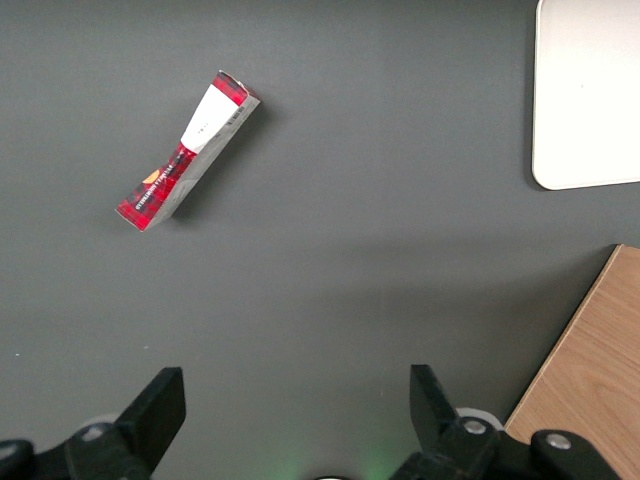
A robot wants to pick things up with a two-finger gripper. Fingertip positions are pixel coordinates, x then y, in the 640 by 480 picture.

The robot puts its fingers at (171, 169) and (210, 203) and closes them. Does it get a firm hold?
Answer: No

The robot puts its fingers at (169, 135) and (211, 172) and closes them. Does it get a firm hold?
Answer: Yes

